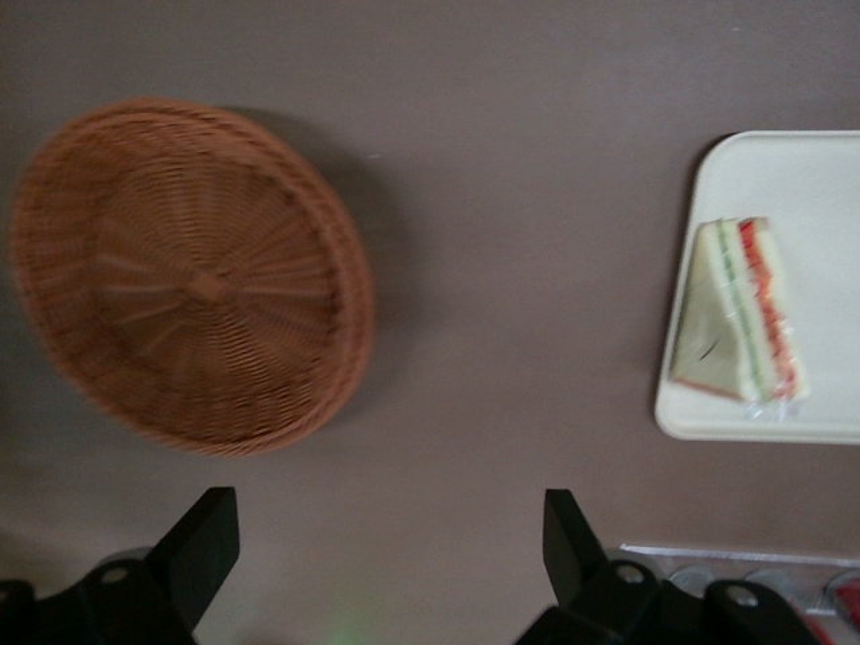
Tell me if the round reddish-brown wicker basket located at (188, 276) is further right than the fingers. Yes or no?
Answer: No.
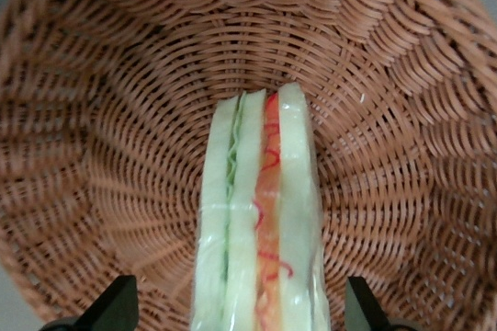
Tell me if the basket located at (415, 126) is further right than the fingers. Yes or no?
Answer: Yes.
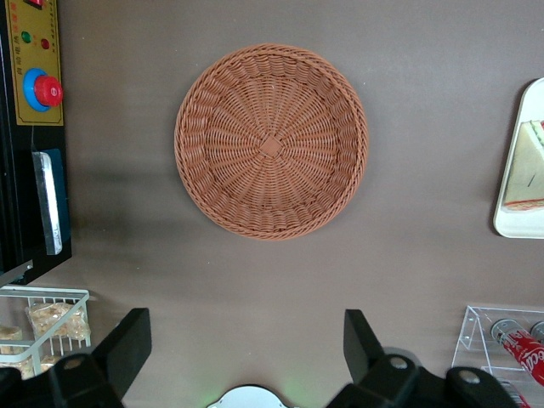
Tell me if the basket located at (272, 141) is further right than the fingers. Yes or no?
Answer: Yes.
